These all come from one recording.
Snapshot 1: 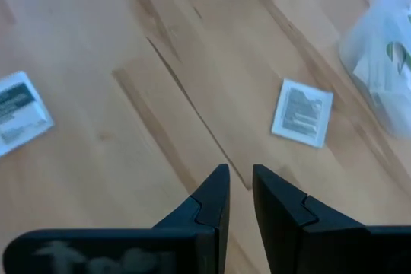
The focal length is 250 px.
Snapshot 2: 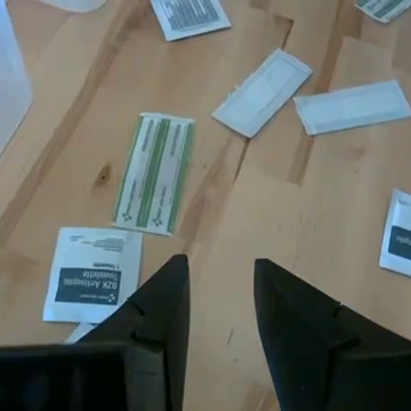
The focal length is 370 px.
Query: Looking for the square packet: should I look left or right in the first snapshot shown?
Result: right
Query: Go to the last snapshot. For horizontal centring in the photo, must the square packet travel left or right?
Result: right
